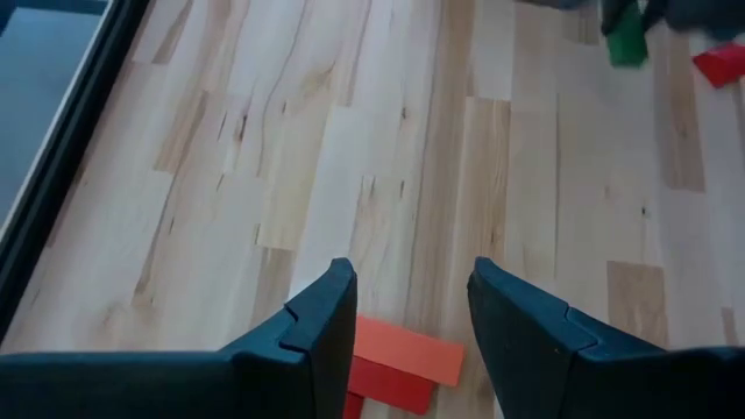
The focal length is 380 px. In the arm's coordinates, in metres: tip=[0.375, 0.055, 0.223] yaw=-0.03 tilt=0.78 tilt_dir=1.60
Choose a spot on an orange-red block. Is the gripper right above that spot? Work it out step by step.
Orange-red block: at (402, 352)
Going straight down, the gripper lands at: (404, 343)
Gap right in the picture ~ -0.002 m
Gap up in the picture ~ -0.006 m
Picture right, in the arm's axes = (cos(yaw), sin(yaw)) = (cos(-0.03), sin(-0.03)) = (1.000, -0.030)
Picture up, in the arm's axes = (-sin(yaw), cos(yaw)) = (0.030, 1.000)
Move = gap right * picture right + gap up * picture up = -0.002 * (1.000, -0.030) + (-0.006) * (0.030, 1.000) = (-0.002, -0.006) m
Target = tip + move = (0.375, 0.055) + (-0.002, -0.006) = (0.373, 0.049) m
Distance to move = sqrt((-0.002)**2 + (-0.006)**2) = 0.006 m
Lined up (within 0.02 m)? 0.006 < 0.02, so yes
